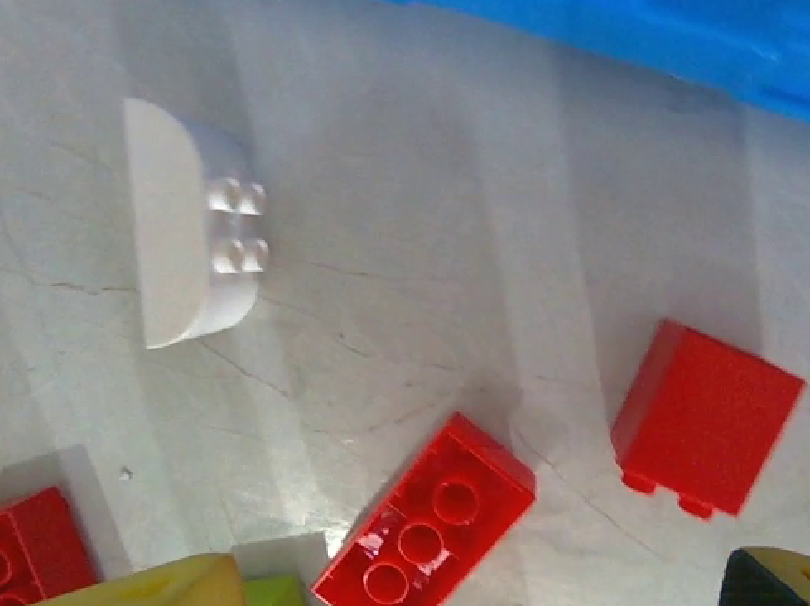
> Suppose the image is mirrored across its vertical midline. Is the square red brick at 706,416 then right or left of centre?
Left.
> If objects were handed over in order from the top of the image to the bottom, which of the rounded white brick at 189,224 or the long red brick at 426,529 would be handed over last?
The long red brick.
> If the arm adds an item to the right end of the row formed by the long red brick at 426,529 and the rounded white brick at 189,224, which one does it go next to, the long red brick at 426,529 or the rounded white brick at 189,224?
The long red brick.
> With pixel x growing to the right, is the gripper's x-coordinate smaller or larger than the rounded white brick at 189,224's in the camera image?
Larger.
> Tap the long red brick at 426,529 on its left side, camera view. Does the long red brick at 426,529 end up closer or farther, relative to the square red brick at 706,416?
Closer.
